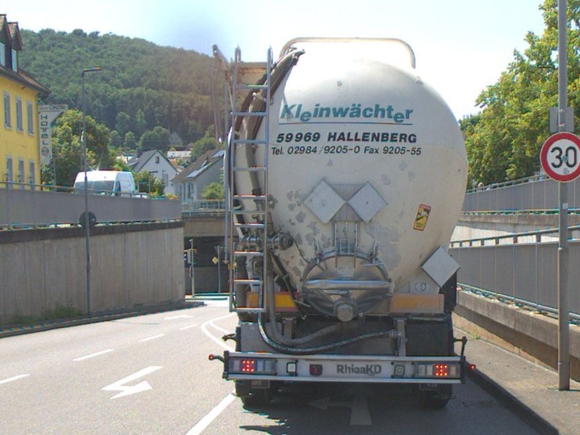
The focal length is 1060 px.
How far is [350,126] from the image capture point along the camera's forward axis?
33.5 ft

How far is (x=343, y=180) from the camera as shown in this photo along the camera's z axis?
10115mm

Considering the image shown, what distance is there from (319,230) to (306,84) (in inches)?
54.3

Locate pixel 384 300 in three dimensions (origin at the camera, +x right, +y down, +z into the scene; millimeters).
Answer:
(943, 791, 10509)

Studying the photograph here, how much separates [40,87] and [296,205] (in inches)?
2204

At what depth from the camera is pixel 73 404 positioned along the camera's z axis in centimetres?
1308

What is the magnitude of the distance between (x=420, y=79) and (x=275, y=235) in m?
2.07

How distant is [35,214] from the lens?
1320 inches

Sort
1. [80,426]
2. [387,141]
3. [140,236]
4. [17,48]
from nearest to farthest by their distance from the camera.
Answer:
[387,141]
[80,426]
[140,236]
[17,48]

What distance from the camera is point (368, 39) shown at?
1094 cm

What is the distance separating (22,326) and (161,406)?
60.6ft

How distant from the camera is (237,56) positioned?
10549 millimetres

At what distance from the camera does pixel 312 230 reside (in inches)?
402

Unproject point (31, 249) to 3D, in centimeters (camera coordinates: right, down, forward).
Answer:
(-775, 94, 3286)

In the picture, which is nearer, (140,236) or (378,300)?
(378,300)

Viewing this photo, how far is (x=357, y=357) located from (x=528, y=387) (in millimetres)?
4285

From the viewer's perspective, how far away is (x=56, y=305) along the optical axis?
35.3m

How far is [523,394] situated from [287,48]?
5.05m

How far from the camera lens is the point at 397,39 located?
1094cm

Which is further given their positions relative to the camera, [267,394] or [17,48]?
[17,48]

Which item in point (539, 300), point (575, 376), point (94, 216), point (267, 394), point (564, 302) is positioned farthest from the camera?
point (94, 216)

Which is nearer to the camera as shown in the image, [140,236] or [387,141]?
[387,141]

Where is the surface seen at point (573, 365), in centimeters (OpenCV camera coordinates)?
(356, 176, 1298)
